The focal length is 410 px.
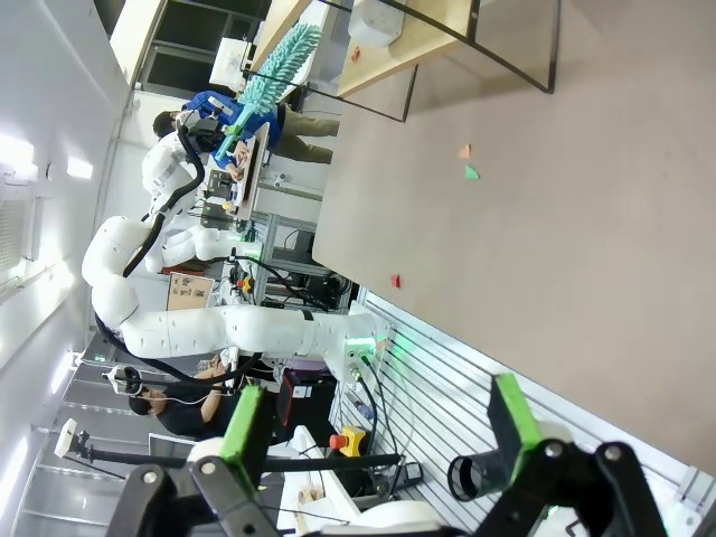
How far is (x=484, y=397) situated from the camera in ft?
2.26

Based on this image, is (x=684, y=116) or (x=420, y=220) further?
(x=420, y=220)

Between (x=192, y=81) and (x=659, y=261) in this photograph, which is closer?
(x=659, y=261)

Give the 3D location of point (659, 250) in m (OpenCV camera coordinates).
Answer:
(0.303, -0.027, 0.324)

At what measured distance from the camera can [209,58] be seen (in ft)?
17.28

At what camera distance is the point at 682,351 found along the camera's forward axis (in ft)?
0.94

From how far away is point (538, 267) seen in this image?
469 millimetres

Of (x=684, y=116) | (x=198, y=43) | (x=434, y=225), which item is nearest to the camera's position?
(x=684, y=116)

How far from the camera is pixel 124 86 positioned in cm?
470.5

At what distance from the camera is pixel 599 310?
38.4 cm

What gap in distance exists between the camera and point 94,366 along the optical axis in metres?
4.45

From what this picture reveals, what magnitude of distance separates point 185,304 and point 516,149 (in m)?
3.02

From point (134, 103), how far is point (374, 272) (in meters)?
5.99

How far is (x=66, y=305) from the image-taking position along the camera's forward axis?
4.00 m

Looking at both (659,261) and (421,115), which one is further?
(421,115)

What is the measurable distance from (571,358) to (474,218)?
26.6 centimetres

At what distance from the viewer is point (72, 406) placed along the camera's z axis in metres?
3.44

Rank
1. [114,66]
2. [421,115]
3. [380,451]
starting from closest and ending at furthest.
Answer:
[421,115] → [380,451] → [114,66]

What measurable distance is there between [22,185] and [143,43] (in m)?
3.47

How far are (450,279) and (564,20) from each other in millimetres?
442

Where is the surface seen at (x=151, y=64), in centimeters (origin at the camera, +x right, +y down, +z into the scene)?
(-316.1, -324.4, 496.2)

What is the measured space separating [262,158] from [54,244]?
9.284 feet

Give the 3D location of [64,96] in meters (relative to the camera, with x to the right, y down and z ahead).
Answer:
(-2.665, -1.630, 2.671)
